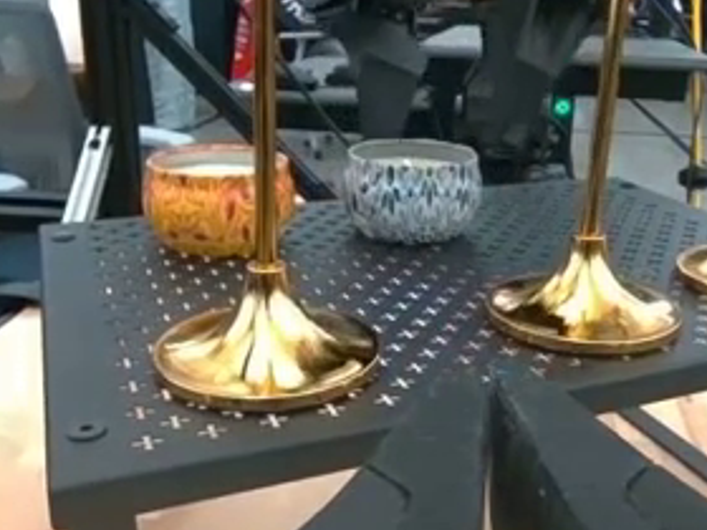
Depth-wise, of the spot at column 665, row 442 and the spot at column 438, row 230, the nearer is the spot at column 438, row 230.
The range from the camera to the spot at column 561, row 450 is 3.1 inches.
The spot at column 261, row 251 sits 9.4 inches from the camera.
